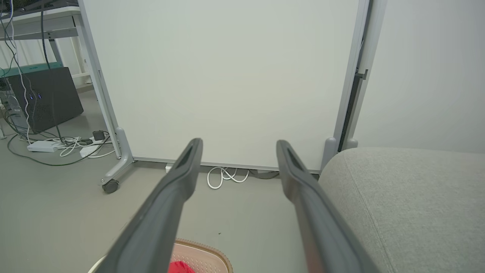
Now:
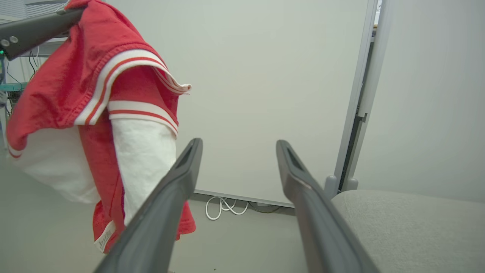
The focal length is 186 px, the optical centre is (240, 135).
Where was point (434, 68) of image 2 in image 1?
[440, 14]
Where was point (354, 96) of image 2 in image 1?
[354, 51]
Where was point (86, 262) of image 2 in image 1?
[95, 236]
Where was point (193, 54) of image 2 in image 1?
[177, 16]
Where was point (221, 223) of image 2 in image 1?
[223, 192]
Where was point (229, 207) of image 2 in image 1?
[230, 176]
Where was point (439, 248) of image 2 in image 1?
[443, 197]
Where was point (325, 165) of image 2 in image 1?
[324, 128]
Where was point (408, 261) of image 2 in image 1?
[411, 210]
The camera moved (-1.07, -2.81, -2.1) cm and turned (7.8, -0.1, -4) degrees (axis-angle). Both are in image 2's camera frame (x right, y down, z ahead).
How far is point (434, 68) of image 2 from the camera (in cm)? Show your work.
In image 1: (440, 14)
Lens distortion: too large to triangulate
Depth by eye ≈ 55.2 cm
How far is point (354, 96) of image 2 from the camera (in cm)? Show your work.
In image 1: (354, 51)
Lens distortion: small
With the camera's turn undone = (354, 51) rotated by (-7.8, 0.1, 4) degrees = (354, 87)
Parallax in y = 87 − 96 = -9 px, too small to triangulate
Depth by eye ≈ 63.6 cm
